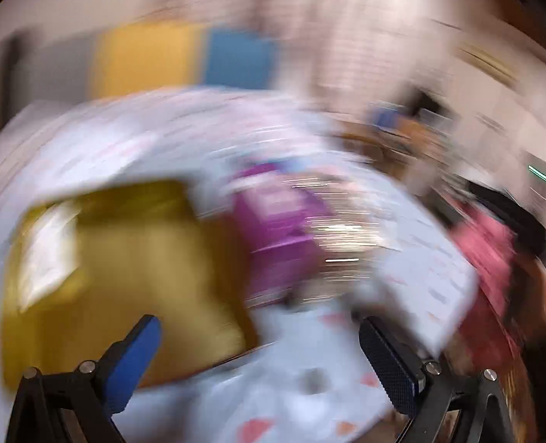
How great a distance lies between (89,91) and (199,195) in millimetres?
733

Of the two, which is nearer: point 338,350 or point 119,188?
point 338,350

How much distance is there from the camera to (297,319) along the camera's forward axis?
281 mm

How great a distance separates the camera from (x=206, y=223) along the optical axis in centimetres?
31.2

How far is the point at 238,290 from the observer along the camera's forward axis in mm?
246

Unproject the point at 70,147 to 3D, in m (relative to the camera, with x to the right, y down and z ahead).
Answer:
(-0.438, -0.181, 0.357)

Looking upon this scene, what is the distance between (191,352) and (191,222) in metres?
0.197

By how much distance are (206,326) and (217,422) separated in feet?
0.360

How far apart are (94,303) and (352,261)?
0.996 feet

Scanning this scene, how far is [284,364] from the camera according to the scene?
229 mm

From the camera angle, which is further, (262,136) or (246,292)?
(262,136)

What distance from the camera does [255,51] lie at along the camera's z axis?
0.862m

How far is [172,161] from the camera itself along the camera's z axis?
1.554ft

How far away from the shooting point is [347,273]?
0.257m

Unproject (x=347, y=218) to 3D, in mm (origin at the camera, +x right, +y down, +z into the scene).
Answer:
(100, -5, 305)

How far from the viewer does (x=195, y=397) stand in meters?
0.171

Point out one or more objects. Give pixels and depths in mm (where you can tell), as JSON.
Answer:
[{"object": "purple box", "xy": [278, 233], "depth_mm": 201}, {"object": "gold tray", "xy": [170, 286], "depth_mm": 258}, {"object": "patterned cloth", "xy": [293, 402], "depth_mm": 195}, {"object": "pale clear packet", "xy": [49, 251]}]

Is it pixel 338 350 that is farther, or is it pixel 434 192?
pixel 434 192
